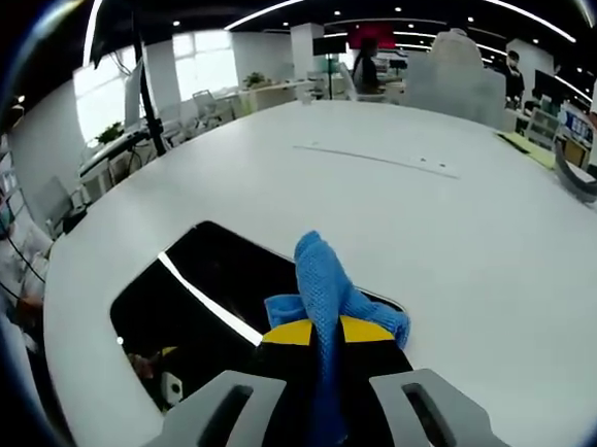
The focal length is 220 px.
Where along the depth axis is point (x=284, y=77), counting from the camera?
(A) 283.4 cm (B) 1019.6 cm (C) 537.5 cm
(C)
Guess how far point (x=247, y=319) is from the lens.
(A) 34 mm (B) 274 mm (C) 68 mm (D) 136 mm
(D)
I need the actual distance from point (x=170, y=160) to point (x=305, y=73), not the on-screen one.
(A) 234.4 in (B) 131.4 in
(A)
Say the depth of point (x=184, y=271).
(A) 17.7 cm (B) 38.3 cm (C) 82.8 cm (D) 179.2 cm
(A)
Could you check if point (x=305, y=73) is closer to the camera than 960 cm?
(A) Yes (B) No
(A)
